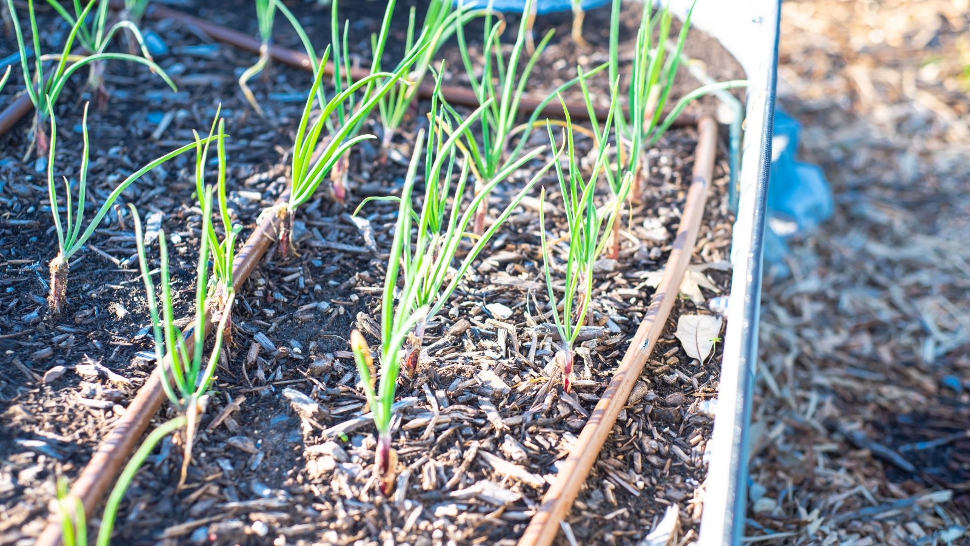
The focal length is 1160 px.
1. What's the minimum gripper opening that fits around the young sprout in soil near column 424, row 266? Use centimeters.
7.4 cm
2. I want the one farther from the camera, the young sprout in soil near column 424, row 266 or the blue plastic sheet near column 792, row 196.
The blue plastic sheet
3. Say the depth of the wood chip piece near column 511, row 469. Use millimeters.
709 mm
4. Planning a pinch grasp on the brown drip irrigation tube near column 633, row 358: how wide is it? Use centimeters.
1.4 cm
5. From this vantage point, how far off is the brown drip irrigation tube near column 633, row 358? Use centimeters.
76.9 cm
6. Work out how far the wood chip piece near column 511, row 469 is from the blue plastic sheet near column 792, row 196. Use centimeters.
56.4 cm
